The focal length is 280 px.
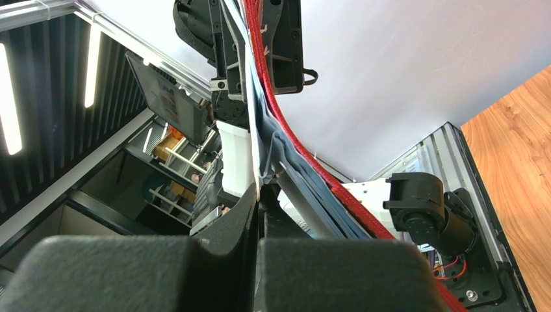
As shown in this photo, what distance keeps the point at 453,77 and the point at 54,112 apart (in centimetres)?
362.3

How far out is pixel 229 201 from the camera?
1.678 ft

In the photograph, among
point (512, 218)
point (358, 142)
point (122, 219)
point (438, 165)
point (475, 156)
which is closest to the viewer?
point (512, 218)

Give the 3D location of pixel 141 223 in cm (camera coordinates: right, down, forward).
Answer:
(-194.1, 102.1, 412.2)

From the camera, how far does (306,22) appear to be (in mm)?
589

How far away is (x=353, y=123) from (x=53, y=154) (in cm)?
381.5

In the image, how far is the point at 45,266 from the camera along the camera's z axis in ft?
0.103

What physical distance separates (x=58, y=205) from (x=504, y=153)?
173.29 inches

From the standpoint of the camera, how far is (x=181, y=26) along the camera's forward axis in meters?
0.303

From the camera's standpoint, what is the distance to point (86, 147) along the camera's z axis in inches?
149.25

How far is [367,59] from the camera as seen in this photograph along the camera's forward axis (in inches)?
23.70

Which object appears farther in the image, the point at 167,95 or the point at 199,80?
the point at 199,80

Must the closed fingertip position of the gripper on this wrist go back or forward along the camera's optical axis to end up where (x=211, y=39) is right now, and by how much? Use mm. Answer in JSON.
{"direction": "forward", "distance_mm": 146}

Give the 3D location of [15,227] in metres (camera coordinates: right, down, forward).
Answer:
(-2.861, 0.811, 3.084)

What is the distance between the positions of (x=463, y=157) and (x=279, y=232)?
0.591 metres

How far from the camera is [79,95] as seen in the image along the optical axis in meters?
3.182

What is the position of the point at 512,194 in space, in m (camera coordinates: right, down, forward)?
(0.357, 0.060, 0.413)

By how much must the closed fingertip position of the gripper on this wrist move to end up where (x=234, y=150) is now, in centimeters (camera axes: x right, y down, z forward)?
(-5.3, -2.5, 28.2)

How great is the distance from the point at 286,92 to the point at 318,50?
0.445 metres

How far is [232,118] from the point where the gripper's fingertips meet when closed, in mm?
232

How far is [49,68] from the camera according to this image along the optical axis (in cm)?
262.0

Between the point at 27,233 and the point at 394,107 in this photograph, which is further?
the point at 27,233

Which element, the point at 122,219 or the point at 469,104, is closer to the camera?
the point at 469,104

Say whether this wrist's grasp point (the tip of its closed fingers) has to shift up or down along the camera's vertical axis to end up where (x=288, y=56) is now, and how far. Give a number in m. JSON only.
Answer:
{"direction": "up", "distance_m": 0.096}

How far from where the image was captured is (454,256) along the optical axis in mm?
414

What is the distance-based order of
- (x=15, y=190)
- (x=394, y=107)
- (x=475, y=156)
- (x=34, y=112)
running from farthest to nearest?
(x=15, y=190)
(x=34, y=112)
(x=394, y=107)
(x=475, y=156)

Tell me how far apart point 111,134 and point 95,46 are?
5.511ft
